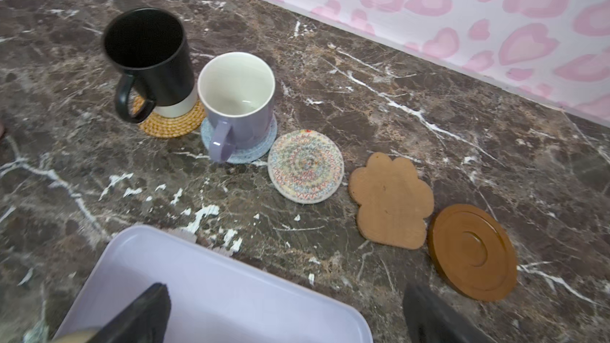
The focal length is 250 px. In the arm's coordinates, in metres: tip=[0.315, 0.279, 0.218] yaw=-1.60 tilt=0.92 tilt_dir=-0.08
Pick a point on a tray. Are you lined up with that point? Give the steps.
Tray: pixel (203, 270)
Where the gripper would land if lowered straight down: (269, 287)
Offset right in the picture ≈ -0.077 m
Offset up in the picture ≈ 0.017 m
Picture right, in the arm's axes = (cos(yaw), sin(yaw)) = (cos(-1.60), sin(-1.60)) = (-0.029, -1.000)
Picture up, in the arm's axes = (-sin(yaw), cos(yaw)) = (1.000, -0.029)
Move = offset right × picture right + offset up × picture up = -0.077 × (-0.029, -1.000) + 0.017 × (1.000, -0.029) = (0.019, 0.077) m
Target = tip + move = (0.315, 0.279) + (0.019, 0.077) = (0.334, 0.356) m
Distance to move = √(0.019² + 0.077²) = 0.079 m
Lined up (within 0.02 m)? 0.079 ≥ 0.02, so no
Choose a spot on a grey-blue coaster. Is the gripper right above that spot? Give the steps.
Grey-blue coaster: pixel (266, 143)
Where the gripper would land if lowered straight down: (269, 287)
Offset right in the picture ≈ -0.010 m
Offset up in the picture ≈ 0.171 m
Picture right, in the arm's axes = (cos(yaw), sin(yaw)) = (cos(-1.60), sin(-1.60)) = (-0.029, -1.000)
Picture up, in the arm's axes = (-sin(yaw), cos(yaw)) = (1.000, -0.029)
Move = offset right × picture right + offset up × picture up = -0.010 × (-0.029, -1.000) + 0.171 × (1.000, -0.029) = (0.171, 0.005) m
Target = tip + move = (0.315, 0.279) + (0.171, 0.005) = (0.486, 0.284) m
Distance to move = √(0.171² + 0.005²) = 0.171 m
Lined up (within 0.02 m)? 0.171 ≥ 0.02, so no
